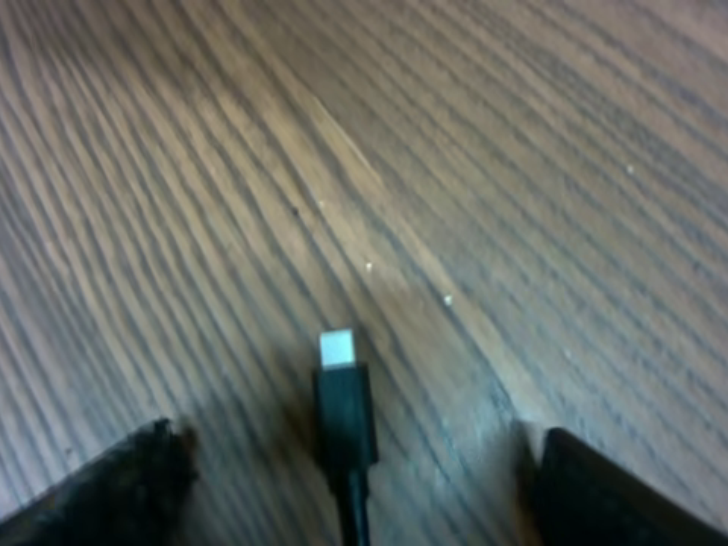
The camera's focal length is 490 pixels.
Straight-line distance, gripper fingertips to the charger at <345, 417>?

The fingertips are 0.7 cm from the charger at <345, 417>.

